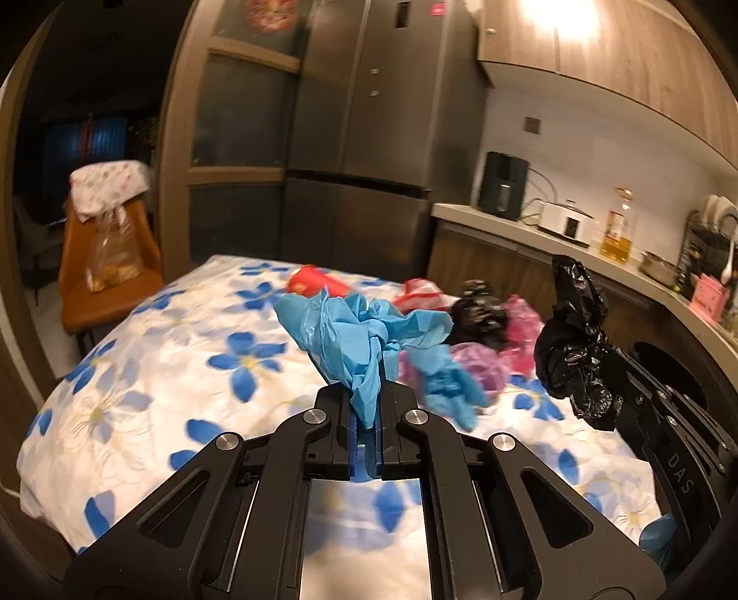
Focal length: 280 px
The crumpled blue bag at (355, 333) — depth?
Approximately 0.106 m.
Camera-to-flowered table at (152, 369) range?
Approximately 0.230 m.
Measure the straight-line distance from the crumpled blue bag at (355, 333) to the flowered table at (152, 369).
Approximately 0.265 m.
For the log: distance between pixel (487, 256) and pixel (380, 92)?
Approximately 0.735 m.
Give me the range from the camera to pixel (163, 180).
Approximately 0.804 m.
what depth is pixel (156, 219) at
Approximately 0.878 m.
